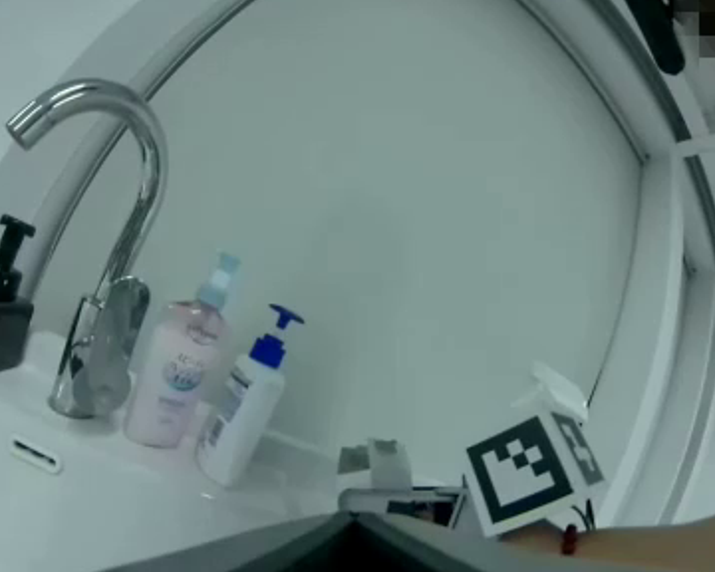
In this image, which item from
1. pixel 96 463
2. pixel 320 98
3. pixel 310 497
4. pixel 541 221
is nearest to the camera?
pixel 96 463

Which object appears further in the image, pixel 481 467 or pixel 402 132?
pixel 402 132

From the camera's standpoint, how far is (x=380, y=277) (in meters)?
0.605

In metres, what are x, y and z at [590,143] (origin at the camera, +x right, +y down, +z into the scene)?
(0.895, -0.607, 1.012)

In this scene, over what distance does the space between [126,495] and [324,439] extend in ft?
1.362

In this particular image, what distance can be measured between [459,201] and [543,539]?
2.255 feet

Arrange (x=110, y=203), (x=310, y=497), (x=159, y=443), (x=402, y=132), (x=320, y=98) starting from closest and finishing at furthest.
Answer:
(x=159, y=443) < (x=310, y=497) < (x=110, y=203) < (x=320, y=98) < (x=402, y=132)

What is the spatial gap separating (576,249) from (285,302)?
0.933 m

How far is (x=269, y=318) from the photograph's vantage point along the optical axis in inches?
20.30

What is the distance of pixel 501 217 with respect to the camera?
754mm

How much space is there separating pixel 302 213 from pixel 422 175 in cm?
28.6

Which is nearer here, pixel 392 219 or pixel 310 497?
pixel 310 497

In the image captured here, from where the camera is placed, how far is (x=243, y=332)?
497 mm

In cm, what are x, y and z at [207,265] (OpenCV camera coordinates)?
(-25.2, -4.3, 48.9)

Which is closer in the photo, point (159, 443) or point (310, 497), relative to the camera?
point (159, 443)

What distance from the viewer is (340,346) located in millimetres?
559

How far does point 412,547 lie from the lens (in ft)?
0.207

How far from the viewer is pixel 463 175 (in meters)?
0.717

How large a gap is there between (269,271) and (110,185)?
0.324 m

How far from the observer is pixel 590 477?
12.9 centimetres

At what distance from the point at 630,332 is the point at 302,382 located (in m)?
1.227

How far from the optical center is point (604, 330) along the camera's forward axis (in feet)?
3.081

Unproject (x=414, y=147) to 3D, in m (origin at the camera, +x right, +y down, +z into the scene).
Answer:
(0.124, -0.312, 0.670)
